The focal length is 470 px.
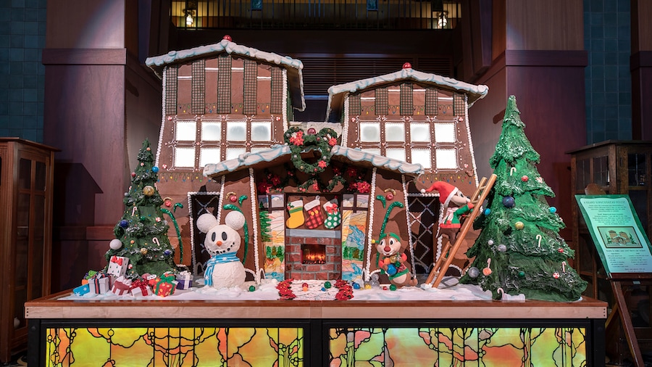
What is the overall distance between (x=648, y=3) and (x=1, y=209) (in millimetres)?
9573

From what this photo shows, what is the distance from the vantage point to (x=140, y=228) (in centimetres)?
530

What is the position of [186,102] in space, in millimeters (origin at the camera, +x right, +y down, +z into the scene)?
(-1986, -1150, 6711)

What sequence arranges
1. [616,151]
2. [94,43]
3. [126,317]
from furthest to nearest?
1. [94,43]
2. [616,151]
3. [126,317]

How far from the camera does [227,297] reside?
16.0 ft

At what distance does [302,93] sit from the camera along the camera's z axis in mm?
7598

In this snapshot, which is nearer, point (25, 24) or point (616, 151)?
point (616, 151)

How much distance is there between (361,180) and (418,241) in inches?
52.2

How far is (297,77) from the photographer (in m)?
7.03

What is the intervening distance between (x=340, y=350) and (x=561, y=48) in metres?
5.52

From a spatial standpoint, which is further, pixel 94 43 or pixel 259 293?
pixel 94 43

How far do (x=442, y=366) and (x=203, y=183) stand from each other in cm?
379

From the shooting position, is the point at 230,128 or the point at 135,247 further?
the point at 230,128

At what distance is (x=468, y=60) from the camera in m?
8.14

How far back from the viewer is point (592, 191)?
5.95 m

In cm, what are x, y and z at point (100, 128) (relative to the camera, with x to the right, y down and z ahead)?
(-327, -79, 683)

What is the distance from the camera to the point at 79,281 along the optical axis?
670 cm

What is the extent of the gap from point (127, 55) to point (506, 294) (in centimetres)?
603

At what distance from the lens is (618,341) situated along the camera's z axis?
5.64 meters

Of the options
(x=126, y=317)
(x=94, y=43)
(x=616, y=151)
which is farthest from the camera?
(x=94, y=43)

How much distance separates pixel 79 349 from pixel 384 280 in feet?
10.7

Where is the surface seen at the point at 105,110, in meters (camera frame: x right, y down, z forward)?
(-3.21, -1.06, 6.85)

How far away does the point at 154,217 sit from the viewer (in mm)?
5477
